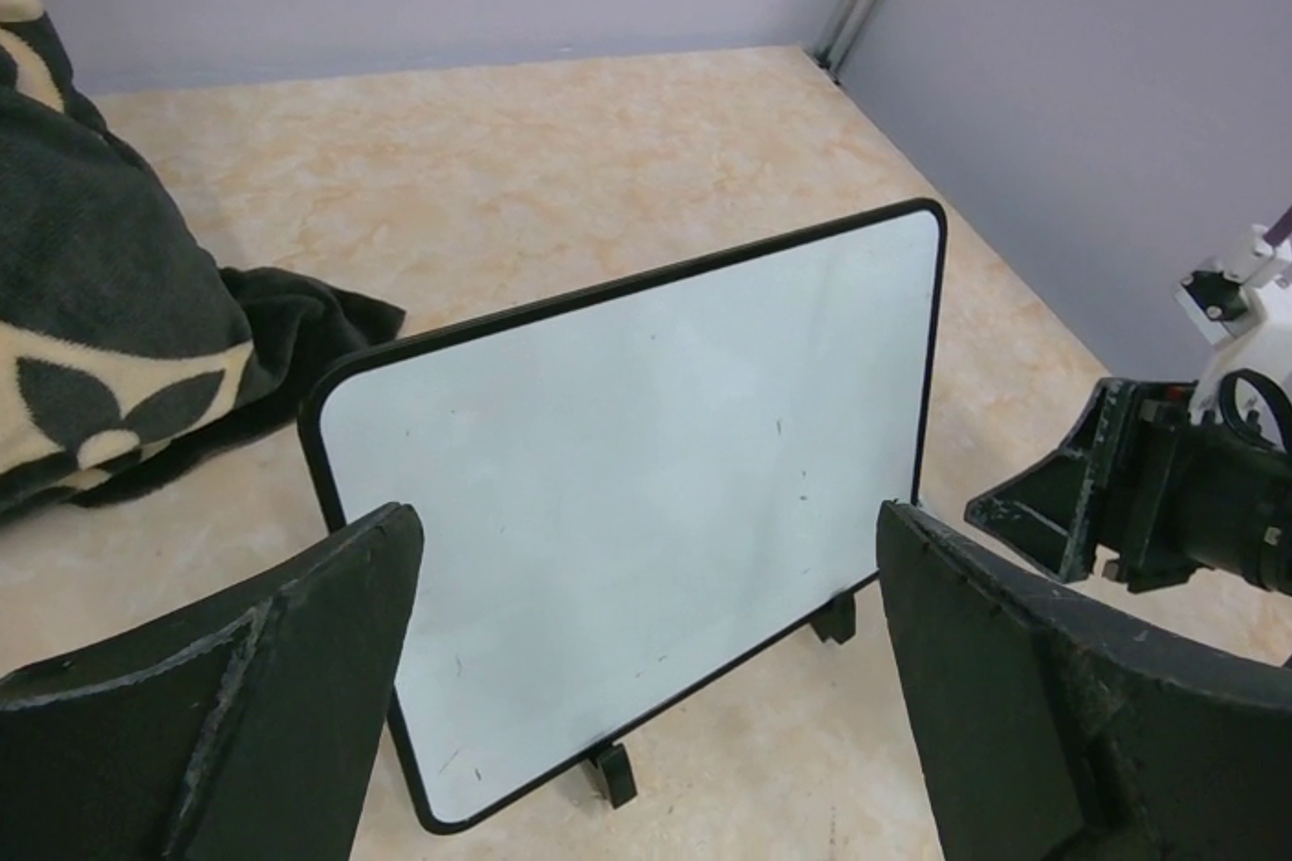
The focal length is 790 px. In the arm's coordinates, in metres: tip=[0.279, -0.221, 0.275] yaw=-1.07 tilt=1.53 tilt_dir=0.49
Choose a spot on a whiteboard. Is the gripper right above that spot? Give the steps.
Whiteboard: at (646, 438)
Going straight down, the gripper lands at: (491, 800)
Offset right in the image ≈ 0.031 m
Offset up in the image ≈ 0.107 m
Image right, in the arm's axes = (cos(yaw), sin(yaw)) = (cos(-1.07), sin(-1.07)) = (0.480, -0.877)
Image up, in the arm's axes = (-sin(yaw), cos(yaw)) = (0.877, 0.480)
Move = offset right * image right + offset up * image up = 0.031 * (0.480, -0.877) + 0.107 * (0.877, 0.480) = (0.109, 0.024) m
Target = tip + move = (0.279, -0.221) + (0.109, 0.024) = (0.388, -0.197) m
Distance to move = sqrt(0.109^2 + 0.024^2) = 0.112 m
Lined up (within 0.02 m)? 0.112 >= 0.02, so no
